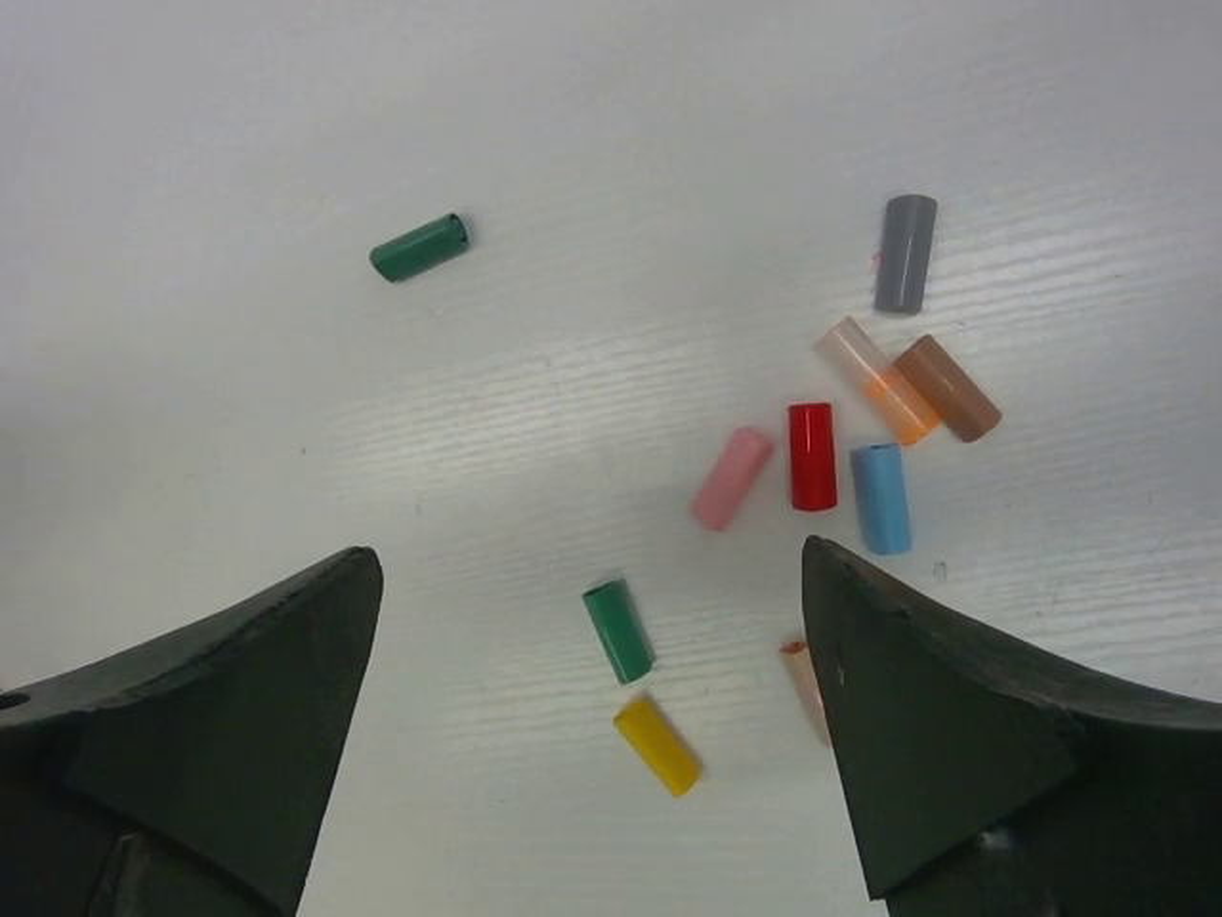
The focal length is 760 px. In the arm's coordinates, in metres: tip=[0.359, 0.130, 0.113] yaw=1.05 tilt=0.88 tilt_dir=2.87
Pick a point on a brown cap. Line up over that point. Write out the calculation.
Brown cap: at (965, 409)
Going straight down, the gripper lands at: (679, 516)
Offset right in the image ≈ 0.080 m
Offset up in the image ≈ 0.031 m
Image right, in the arm's axes = (cos(yaw), sin(yaw)) = (cos(1.05), sin(1.05)) = (0.498, 0.867)
Image up, in the arm's axes = (-sin(yaw), cos(yaw)) = (-0.867, 0.498)
Move = offset right * image right + offset up * image up = 0.080 * (0.498, 0.867) + 0.031 * (-0.867, 0.498) = (0.013, 0.085) m
New position = tip + move = (0.359, 0.130) + (0.013, 0.085) = (0.372, 0.215) m
Length of the move = sqrt(0.013^2 + 0.085^2) = 0.086 m
Lined up already (within 0.02 m)? 0.086 >= 0.02, so no
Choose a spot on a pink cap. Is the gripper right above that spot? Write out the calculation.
Pink cap: at (745, 457)
Going straight down, the gripper lands at: (679, 516)
Offset right in the image ≈ 0.021 m
Offset up in the image ≈ 0.019 m
Image right, in the arm's axes = (cos(yaw), sin(yaw)) = (cos(1.05), sin(1.05)) = (0.498, 0.867)
Image up, in the arm's axes = (-sin(yaw), cos(yaw)) = (-0.867, 0.498)
Move = offset right * image right + offset up * image up = 0.021 * (0.498, 0.867) + 0.019 * (-0.867, 0.498) = (-0.006, 0.028) m
New position = tip + move = (0.359, 0.130) + (-0.006, 0.028) = (0.353, 0.158) m
Length of the move = sqrt((-0.006)^2 + 0.028^2) = 0.029 m
Lined up (within 0.02 m)? 0.029 >= 0.02, so no
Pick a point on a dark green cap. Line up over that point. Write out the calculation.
Dark green cap: at (440, 239)
Going straight down, the gripper lands at: (679, 516)
Offset right in the image ≈ -0.073 m
Offset up in the image ≈ 0.089 m
Image right, in the arm's axes = (cos(yaw), sin(yaw)) = (cos(1.05), sin(1.05)) = (0.498, 0.867)
Image up, in the arm's axes = (-sin(yaw), cos(yaw)) = (-0.867, 0.498)
Move = offset right * image right + offset up * image up = -0.073 * (0.498, 0.867) + 0.089 * (-0.867, 0.498) = (-0.114, -0.019) m
New position = tip + move = (0.359, 0.130) + (-0.114, -0.019) = (0.245, 0.111) m
Length of the move = sqrt((-0.114)^2 + (-0.019)^2) = 0.116 m
Lined up already (within 0.02 m)? 0.116 >= 0.02, so no
